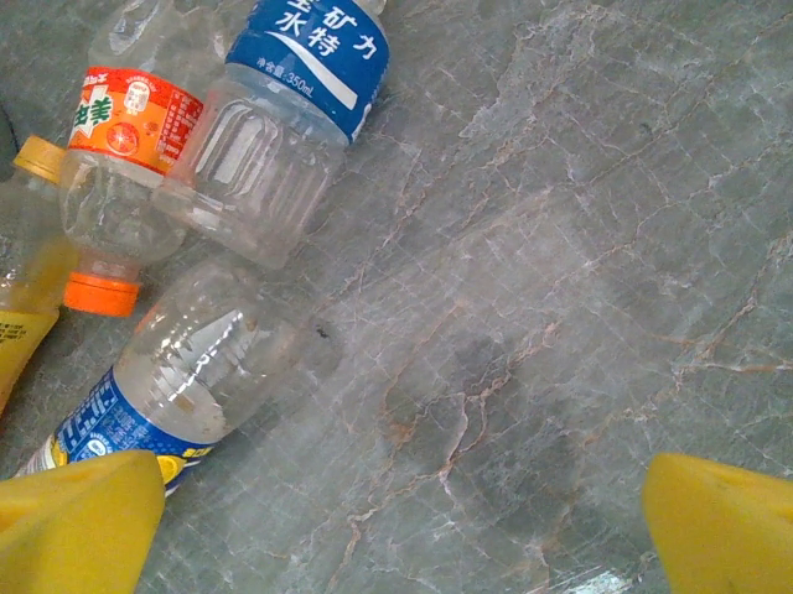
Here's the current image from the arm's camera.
tool-frame move to the orange-capped bottle @ x=118, y=186	13 centimetres left, 2 centimetres up and 15 centimetres forward.
